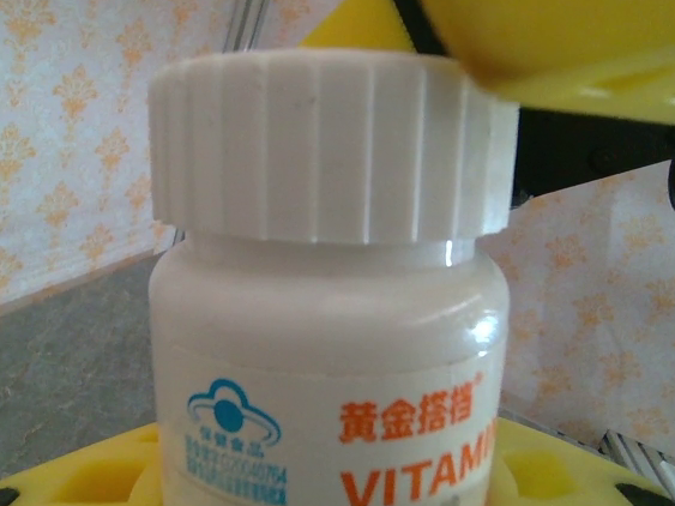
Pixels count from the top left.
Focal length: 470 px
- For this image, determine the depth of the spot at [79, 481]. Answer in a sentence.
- The spot at [79, 481] sits 3 inches from the camera.
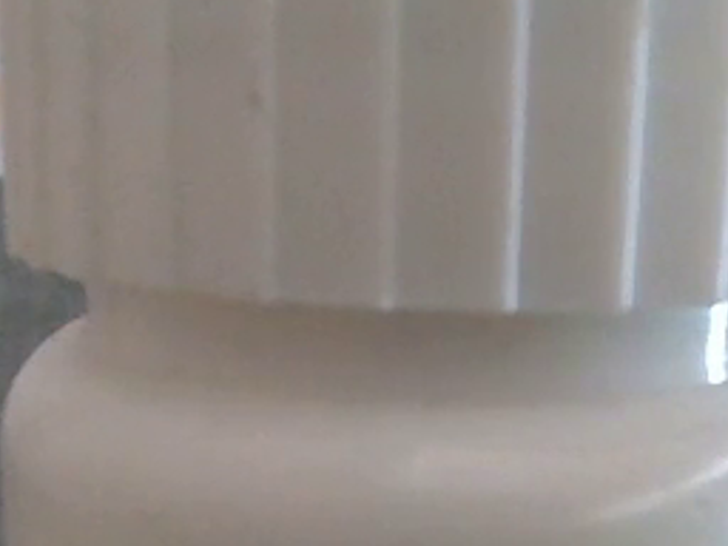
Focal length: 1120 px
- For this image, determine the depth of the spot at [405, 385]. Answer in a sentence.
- The spot at [405, 385] sits 2 inches from the camera.
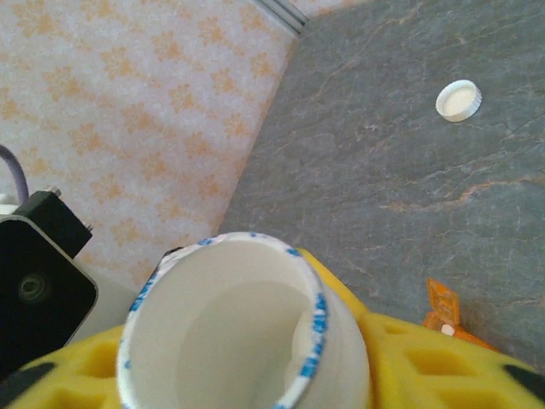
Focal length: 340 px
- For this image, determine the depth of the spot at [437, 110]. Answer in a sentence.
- The spot at [437, 110] sits 15 inches from the camera.
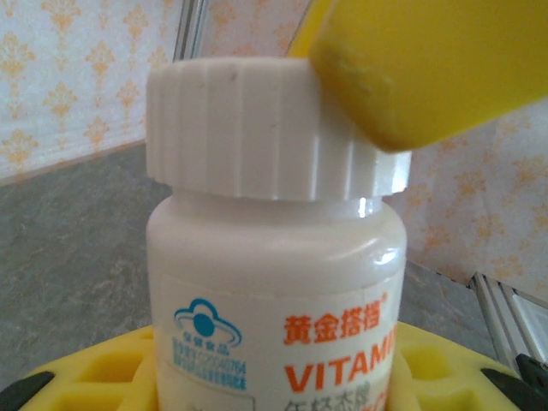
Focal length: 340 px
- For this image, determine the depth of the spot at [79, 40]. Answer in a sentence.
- The spot at [79, 40] sits 19 inches from the camera.
